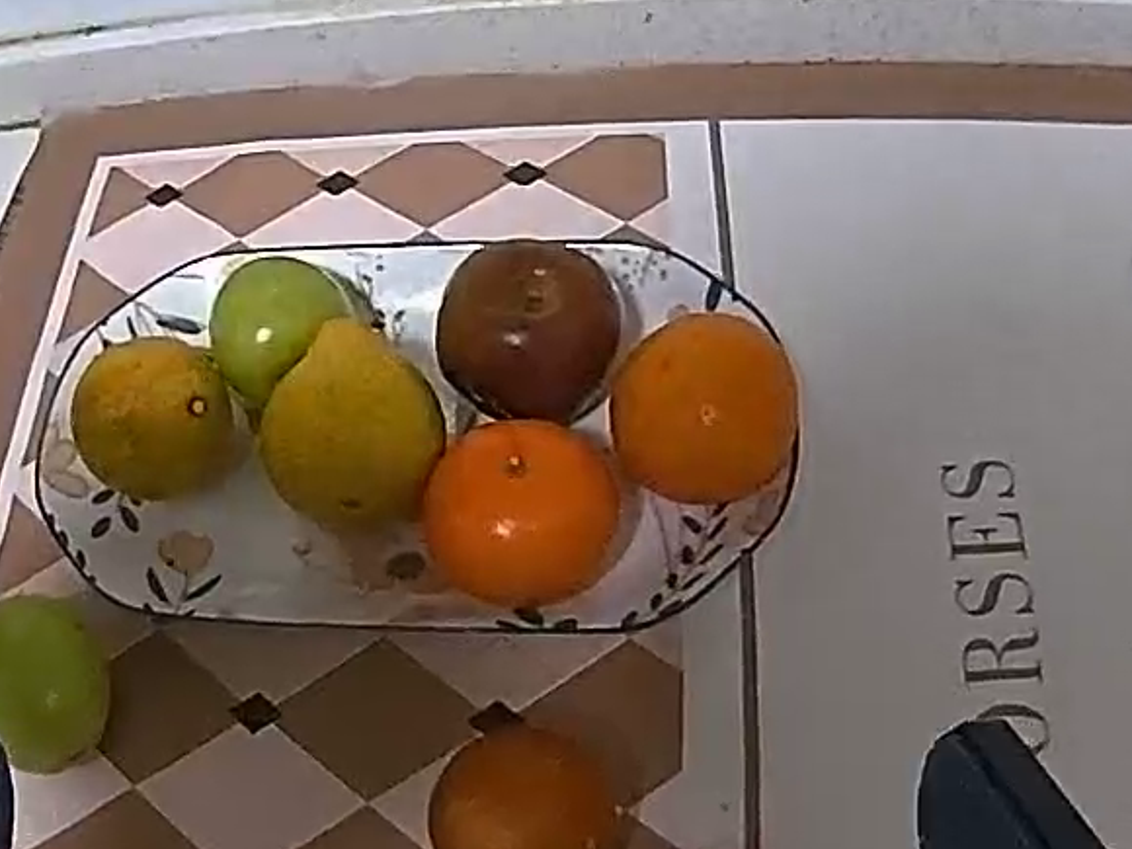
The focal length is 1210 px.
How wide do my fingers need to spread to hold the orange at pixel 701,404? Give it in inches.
The physical width of the orange at pixel 701,404 comes out to 2.4 in.
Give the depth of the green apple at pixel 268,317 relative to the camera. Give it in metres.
The estimated depth of the green apple at pixel 268,317 from the camera is 0.424 m.
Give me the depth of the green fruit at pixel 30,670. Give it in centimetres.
The green fruit at pixel 30,670 appears at a camera distance of 37.2 cm.
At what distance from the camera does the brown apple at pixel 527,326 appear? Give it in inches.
The distance from the camera to the brown apple at pixel 527,326 is 15.7 in.
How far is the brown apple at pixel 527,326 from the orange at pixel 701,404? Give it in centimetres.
The real-world distance between the brown apple at pixel 527,326 and the orange at pixel 701,404 is approximately 6.4 cm.
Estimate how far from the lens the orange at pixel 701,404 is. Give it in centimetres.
In camera coordinates, the orange at pixel 701,404 has a depth of 37.4 cm.
